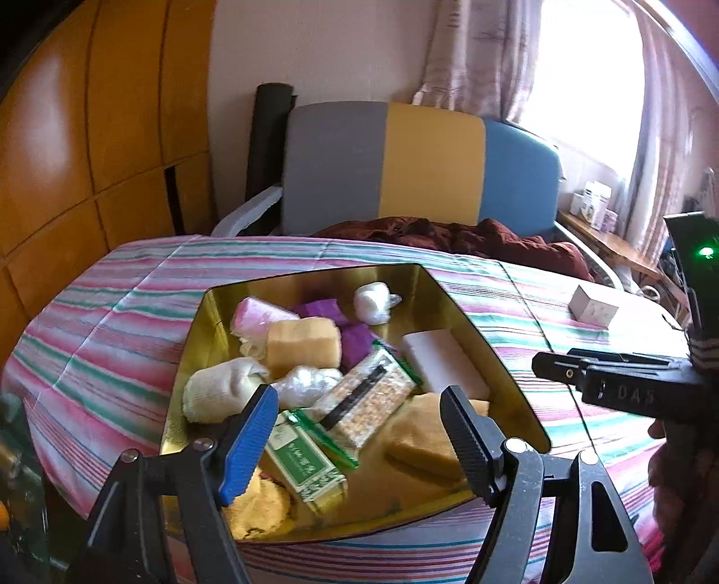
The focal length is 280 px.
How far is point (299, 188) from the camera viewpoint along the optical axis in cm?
94.9

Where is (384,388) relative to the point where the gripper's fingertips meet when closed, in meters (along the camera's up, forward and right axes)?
(-0.026, 0.092, 0.022)

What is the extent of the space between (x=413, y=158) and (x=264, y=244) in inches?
26.52

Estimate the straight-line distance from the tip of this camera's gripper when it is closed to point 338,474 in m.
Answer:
0.07

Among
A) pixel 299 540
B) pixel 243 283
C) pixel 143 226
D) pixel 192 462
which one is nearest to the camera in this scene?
pixel 192 462

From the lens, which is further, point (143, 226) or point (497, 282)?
point (143, 226)

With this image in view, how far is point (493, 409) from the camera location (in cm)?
22.5

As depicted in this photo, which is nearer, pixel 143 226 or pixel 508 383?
pixel 508 383

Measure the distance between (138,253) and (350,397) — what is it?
630 mm

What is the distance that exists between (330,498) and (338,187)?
38.57 inches

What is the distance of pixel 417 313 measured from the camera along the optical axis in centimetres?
35.4

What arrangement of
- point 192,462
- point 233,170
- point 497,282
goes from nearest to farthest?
1. point 192,462
2. point 497,282
3. point 233,170

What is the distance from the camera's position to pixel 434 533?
14.8cm

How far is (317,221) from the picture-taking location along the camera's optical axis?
1.00 m

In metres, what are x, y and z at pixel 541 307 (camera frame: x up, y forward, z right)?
(0.013, 0.392, 0.310)

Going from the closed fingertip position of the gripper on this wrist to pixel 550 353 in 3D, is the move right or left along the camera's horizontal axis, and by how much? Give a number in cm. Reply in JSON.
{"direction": "right", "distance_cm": 13.2}

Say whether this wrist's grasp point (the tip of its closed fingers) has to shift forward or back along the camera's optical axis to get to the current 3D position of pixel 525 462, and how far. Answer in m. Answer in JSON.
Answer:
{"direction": "back", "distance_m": 0.068}

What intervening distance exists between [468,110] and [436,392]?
1.21m

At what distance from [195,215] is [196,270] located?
0.88m

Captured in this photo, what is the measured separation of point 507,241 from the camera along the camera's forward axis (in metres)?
0.71

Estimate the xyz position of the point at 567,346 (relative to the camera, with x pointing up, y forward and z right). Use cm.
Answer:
(-4.6, 31.9, 30.9)

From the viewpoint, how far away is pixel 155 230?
83.6cm

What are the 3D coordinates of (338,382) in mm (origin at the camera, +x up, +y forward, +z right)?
(-54, 217, -15)

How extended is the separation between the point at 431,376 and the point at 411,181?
856 mm

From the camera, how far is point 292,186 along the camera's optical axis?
0.95 meters

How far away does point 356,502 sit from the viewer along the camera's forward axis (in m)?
0.17
